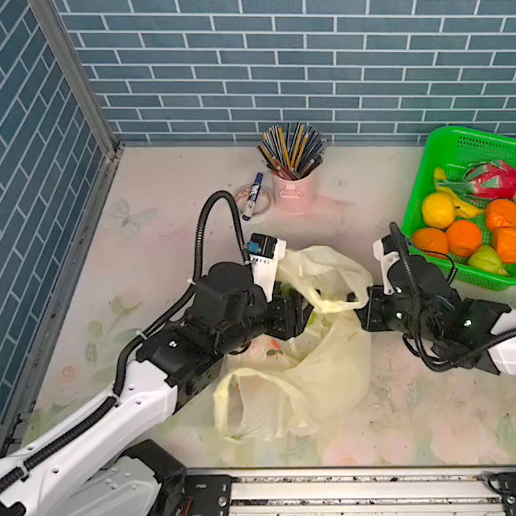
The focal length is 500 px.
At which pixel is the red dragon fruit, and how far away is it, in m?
(489, 180), 1.065 m
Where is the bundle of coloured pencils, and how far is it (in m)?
(293, 152), 1.056 m
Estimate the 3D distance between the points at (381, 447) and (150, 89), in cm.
87.9
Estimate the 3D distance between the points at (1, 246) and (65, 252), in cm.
23.1
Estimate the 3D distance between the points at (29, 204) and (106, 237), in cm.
16.7
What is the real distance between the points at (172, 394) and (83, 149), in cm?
80.0
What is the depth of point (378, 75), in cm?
111.6
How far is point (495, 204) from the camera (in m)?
1.060
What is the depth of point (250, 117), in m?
1.210
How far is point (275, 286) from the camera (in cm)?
71.6
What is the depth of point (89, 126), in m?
1.192
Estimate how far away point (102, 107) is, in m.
1.179
